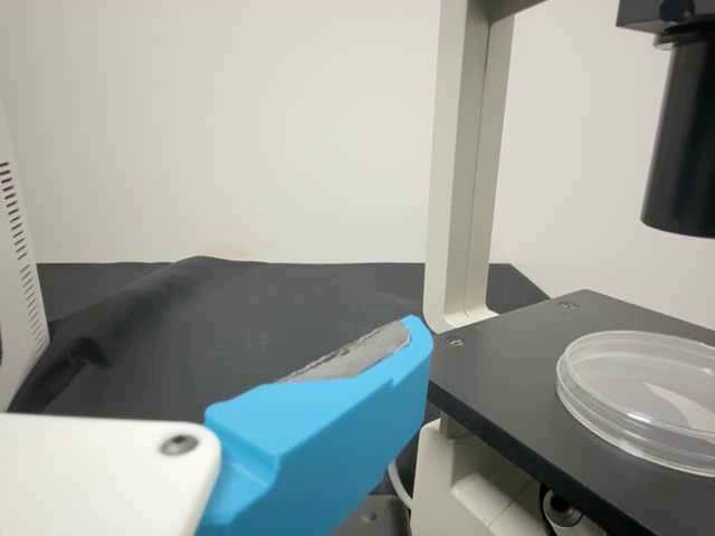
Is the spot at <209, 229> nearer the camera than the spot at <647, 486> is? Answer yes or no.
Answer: No
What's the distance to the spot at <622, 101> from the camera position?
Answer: 28.2 in
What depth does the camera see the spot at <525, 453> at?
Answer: 7.1 in
